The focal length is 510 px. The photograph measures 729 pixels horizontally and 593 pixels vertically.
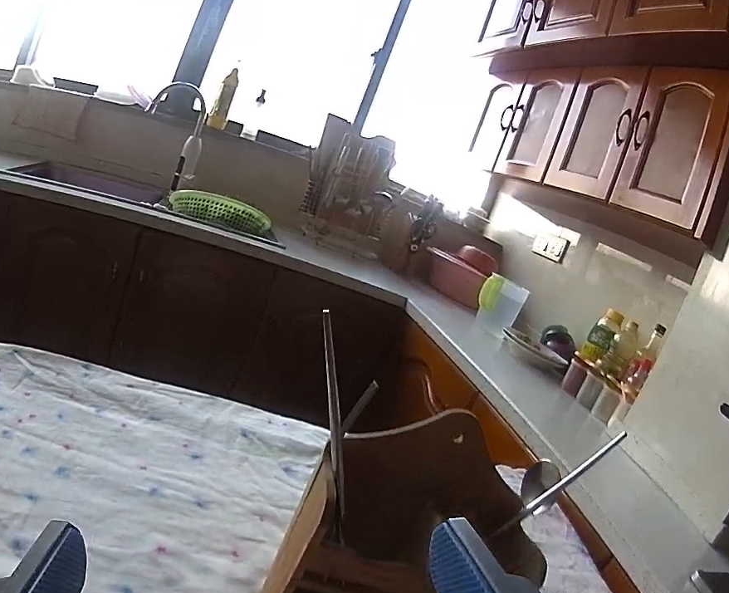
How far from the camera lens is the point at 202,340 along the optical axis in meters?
1.273

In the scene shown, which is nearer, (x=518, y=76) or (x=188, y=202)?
(x=188, y=202)

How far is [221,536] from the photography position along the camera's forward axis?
0.355 m

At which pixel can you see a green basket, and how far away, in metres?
(222,207), 1.304 metres

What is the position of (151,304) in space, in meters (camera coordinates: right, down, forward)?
(-0.530, 0.010, 1.207)

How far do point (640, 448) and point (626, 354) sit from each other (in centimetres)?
37.2

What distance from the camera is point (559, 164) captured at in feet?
4.501

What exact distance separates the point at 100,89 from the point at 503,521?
5.975ft

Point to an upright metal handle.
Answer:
(331, 402)

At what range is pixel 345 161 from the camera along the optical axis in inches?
62.50

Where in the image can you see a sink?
(85, 178)

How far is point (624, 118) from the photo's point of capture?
1.147 metres

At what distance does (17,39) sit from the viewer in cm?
146.3

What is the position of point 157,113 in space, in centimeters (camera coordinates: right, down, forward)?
(-65.1, -63.7, 153.5)

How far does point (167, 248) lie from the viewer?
117.8cm

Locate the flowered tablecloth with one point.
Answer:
(85, 485)

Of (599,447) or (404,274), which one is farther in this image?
(404,274)

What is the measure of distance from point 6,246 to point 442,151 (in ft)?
5.363

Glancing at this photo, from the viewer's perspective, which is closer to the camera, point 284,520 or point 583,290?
point 284,520

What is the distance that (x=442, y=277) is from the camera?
5.765 feet

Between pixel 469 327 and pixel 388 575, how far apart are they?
1.166 meters

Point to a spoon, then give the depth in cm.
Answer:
(541,481), 30.8 cm
